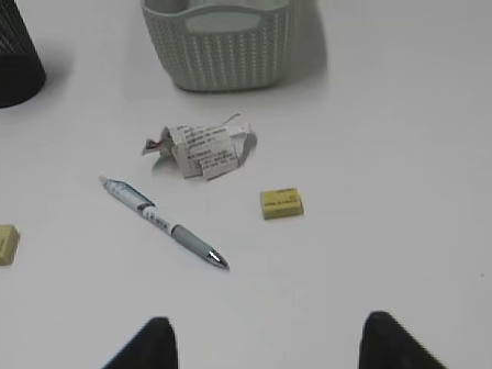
Prompt: tool tip to the pen at [135, 200], distance please
Measure in cm. Roughly is fine.
Response: 35 cm

Prompt: How far does the TCP still need to travel forward to reach the level of the eraser at [279, 203]? Measure in cm. Roughly is fine.
Response: 31 cm

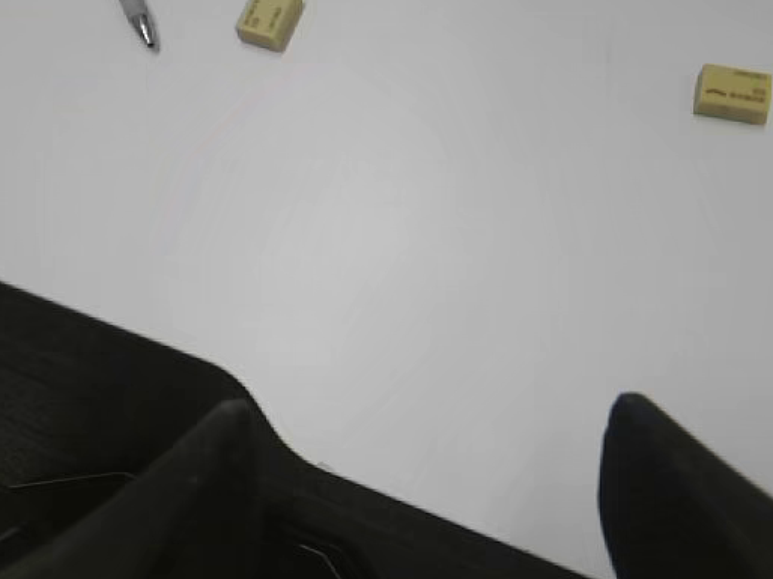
Prompt: tool tip to the eraser at [275, 5], distance please
Measure in cm. Roughly is fine.
Response: 30 cm

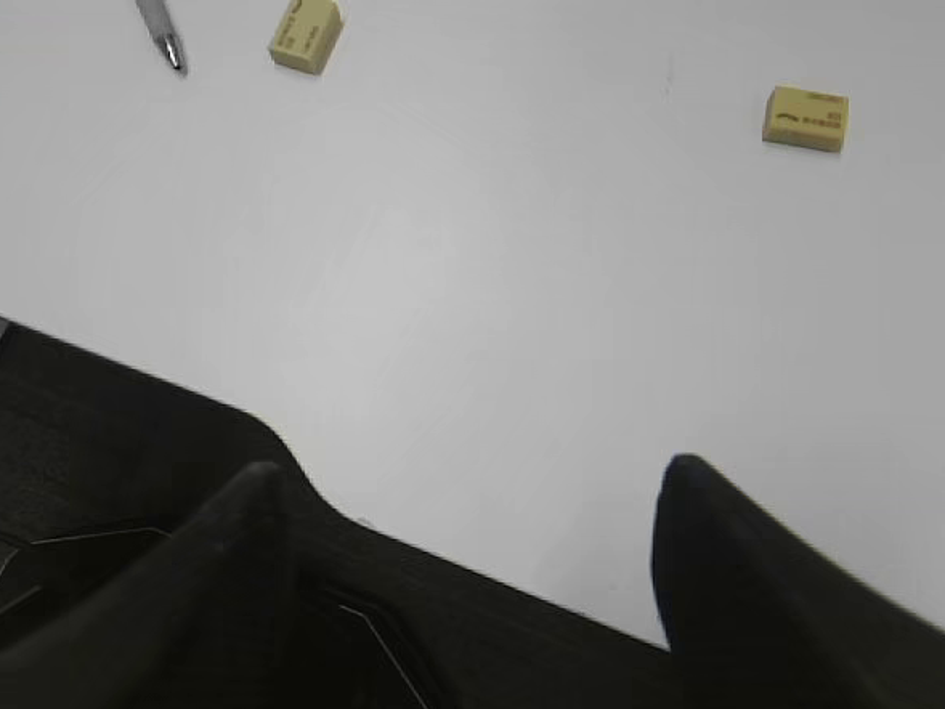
Prompt: tool tip to the eraser at [806, 119], distance please
Measure in cm. Roughly is fine.
Response: 29 cm

